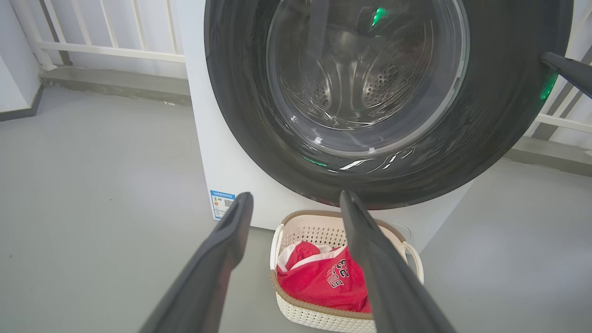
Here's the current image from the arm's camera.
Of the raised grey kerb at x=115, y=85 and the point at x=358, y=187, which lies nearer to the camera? The point at x=358, y=187
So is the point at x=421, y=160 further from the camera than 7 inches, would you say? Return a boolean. True
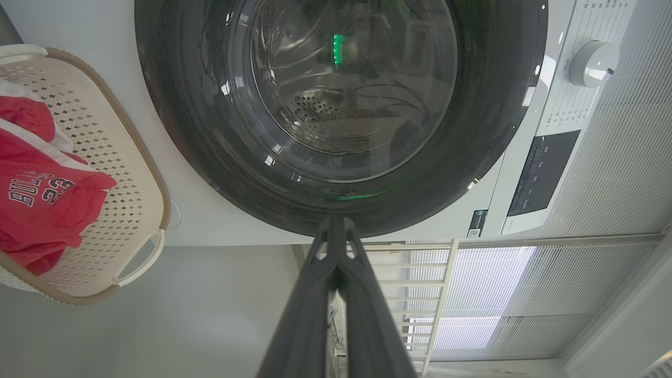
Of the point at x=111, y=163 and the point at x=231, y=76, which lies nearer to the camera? The point at x=231, y=76
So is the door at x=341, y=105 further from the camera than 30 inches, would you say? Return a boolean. False
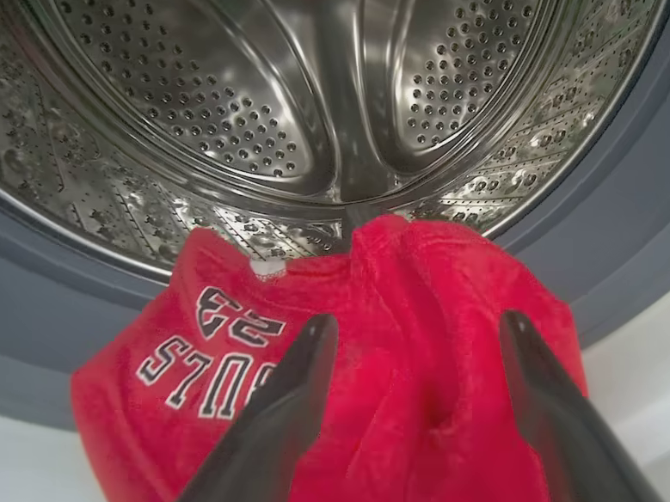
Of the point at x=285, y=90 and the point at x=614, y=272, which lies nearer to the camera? The point at x=614, y=272
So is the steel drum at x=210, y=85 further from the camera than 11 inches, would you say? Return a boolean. True
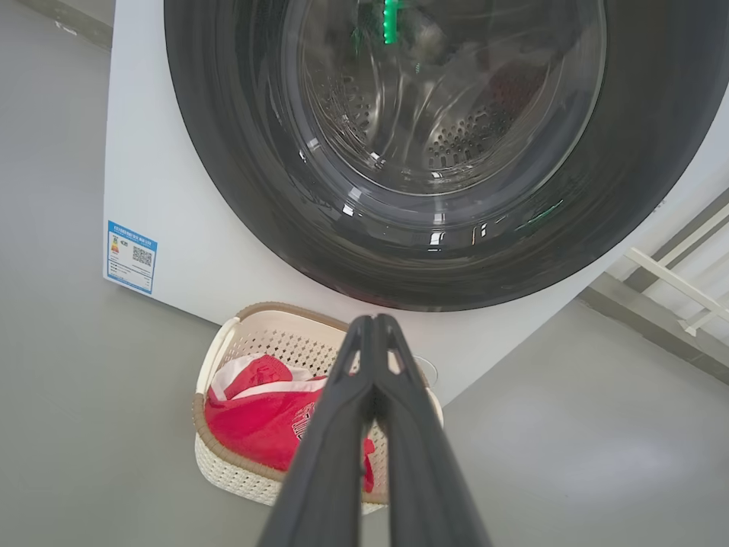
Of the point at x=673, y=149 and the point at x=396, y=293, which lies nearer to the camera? The point at x=673, y=149
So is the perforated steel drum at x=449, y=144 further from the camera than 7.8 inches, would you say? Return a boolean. True
